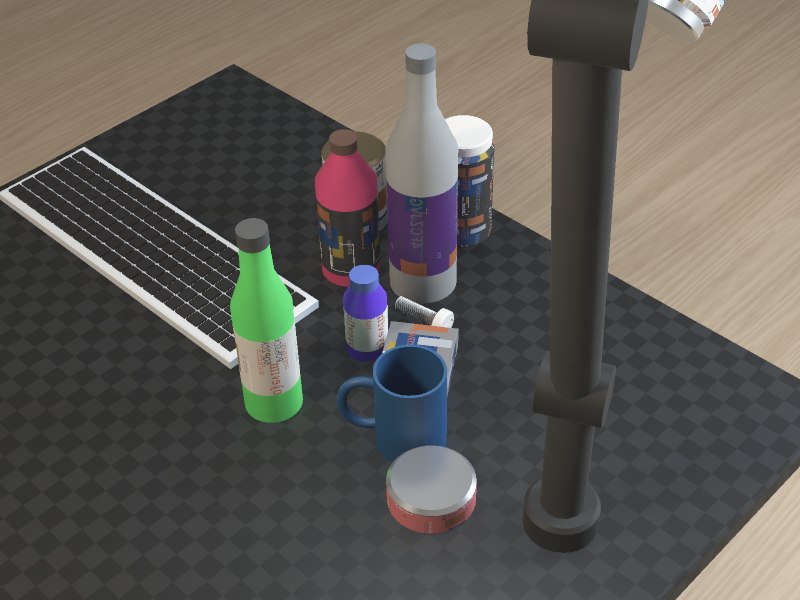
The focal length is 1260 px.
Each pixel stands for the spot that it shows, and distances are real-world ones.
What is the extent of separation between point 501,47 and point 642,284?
882mm

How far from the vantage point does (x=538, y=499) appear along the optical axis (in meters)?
1.162

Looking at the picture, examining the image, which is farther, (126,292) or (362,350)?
(126,292)

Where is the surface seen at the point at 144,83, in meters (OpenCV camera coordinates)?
(-0.596, -0.505, 2.946)

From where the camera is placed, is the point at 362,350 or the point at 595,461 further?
the point at 362,350

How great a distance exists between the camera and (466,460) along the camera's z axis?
1.199 metres

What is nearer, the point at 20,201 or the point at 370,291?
the point at 370,291

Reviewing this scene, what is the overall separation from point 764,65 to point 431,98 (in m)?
1.911

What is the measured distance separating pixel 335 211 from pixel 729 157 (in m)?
1.549

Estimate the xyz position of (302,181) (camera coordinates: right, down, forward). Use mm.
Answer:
(-122, -148, 1580)

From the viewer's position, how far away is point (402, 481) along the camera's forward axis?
46.47 inches

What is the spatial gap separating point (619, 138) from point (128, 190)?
4.803ft

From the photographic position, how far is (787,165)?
2.664 m

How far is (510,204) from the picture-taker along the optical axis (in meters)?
2.586

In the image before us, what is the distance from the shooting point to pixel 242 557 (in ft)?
3.816

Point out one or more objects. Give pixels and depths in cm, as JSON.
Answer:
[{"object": "bottle", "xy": [264, 329], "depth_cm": 119.6}]

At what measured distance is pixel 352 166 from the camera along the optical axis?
52.86 inches

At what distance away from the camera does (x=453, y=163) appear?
130.3 cm
